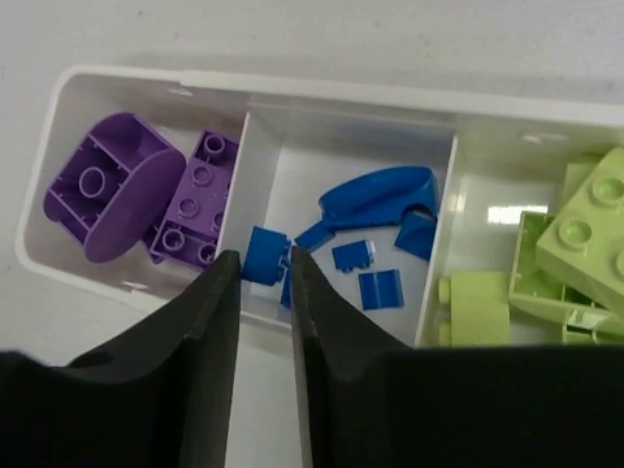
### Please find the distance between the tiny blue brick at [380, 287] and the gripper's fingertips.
86 mm.

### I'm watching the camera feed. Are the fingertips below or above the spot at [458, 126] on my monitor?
Below.

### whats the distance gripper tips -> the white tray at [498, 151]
101 mm.

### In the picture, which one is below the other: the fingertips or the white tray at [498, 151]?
The fingertips.

